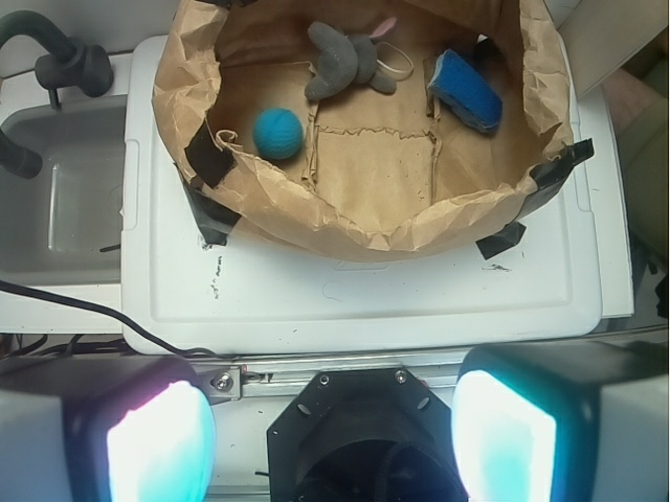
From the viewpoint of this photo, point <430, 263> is 11.5 in away.
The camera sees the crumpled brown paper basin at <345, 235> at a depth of 6.6 in.
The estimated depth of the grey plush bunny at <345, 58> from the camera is 10.6 in.
